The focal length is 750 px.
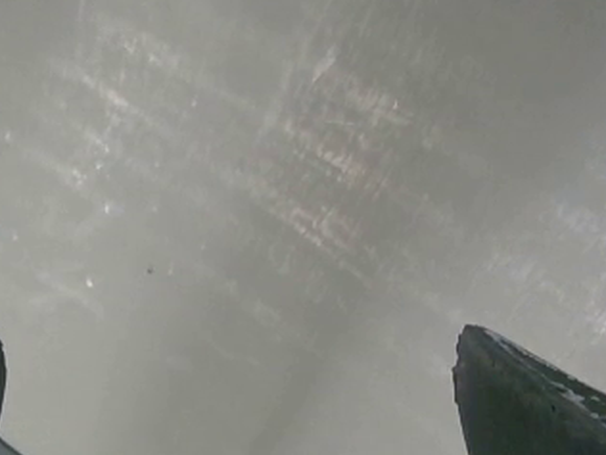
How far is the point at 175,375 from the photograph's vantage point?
16.07 inches

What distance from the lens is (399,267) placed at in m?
0.356

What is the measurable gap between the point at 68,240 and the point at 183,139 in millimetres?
95

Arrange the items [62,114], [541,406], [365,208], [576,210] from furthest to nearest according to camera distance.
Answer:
[62,114], [365,208], [576,210], [541,406]

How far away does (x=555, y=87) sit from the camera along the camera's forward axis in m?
0.320

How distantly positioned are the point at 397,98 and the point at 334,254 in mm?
79

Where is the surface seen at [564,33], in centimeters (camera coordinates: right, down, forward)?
(10.6, -7.9, 31.4)

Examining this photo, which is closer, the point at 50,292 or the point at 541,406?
the point at 541,406

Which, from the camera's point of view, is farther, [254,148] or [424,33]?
[254,148]

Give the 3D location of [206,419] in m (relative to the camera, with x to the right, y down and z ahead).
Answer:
(-0.053, 0.105, 0.407)

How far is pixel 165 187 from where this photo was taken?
1.270 ft

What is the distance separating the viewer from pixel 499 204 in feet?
1.102

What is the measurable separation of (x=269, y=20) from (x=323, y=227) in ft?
0.330

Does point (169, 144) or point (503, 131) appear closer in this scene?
point (503, 131)

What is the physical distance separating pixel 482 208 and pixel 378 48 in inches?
3.31

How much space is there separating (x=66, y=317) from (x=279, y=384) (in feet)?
0.435

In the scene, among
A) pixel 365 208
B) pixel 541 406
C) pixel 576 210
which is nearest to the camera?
pixel 541 406

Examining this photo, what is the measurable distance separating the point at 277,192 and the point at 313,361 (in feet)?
0.286

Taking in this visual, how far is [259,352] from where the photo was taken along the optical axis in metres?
0.389

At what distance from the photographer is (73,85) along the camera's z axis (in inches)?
15.47

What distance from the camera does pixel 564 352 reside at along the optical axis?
0.340 meters

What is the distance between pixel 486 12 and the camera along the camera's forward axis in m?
0.322

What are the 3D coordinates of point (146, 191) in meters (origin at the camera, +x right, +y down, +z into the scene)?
(-0.082, -0.019, 0.391)
